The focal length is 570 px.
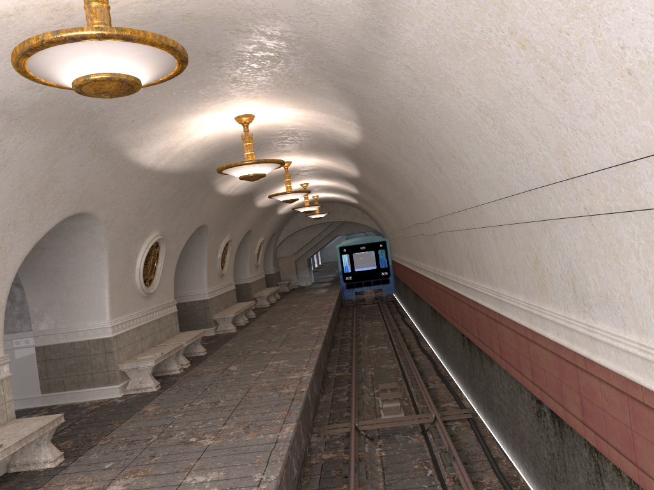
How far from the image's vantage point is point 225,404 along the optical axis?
773 cm

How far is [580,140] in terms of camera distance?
2.97 metres

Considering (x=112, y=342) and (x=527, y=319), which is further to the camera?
(x=112, y=342)

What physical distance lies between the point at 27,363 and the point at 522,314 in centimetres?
783

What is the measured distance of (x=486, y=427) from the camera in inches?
326

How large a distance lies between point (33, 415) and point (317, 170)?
8.81 metres

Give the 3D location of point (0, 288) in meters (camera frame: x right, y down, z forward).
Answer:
(-3.63, 0.48, 6.30)

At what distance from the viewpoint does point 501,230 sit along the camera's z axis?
214 inches

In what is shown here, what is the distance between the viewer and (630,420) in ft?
11.2

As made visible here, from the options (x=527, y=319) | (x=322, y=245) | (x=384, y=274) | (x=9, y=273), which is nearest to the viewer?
(x=527, y=319)

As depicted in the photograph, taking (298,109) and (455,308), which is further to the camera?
(455,308)

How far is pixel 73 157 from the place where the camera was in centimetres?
653

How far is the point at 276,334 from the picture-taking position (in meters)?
13.7

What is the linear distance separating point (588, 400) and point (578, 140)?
2.03m

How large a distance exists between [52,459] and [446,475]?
4528 millimetres

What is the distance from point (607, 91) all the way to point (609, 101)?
5cm

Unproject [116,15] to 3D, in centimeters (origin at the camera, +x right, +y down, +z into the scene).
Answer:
(-166, -181, 446)

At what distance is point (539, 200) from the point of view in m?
4.05

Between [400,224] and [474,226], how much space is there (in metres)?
9.21

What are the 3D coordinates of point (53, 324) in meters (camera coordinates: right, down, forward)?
(-4.43, 1.29, 9.17)

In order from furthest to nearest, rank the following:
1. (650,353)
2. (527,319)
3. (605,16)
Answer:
(527,319) > (650,353) > (605,16)

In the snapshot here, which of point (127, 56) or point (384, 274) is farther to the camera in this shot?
point (384, 274)

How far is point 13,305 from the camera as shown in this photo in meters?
9.17
